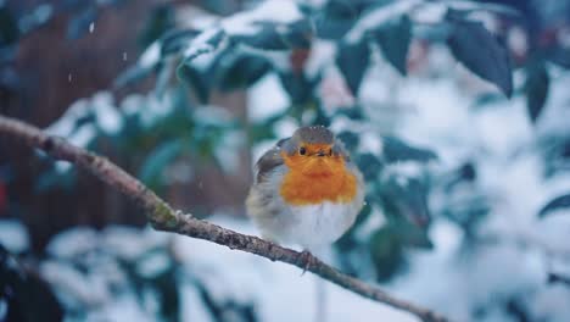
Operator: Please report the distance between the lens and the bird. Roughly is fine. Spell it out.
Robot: Seventy centimetres
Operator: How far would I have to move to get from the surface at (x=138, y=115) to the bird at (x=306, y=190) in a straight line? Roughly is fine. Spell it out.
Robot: Twenty-one centimetres
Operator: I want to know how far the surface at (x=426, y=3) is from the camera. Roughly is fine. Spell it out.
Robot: Seventy-two centimetres
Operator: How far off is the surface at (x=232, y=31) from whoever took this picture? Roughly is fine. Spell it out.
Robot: Sixty-seven centimetres
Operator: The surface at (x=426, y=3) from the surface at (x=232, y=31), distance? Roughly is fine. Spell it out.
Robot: Fifteen centimetres
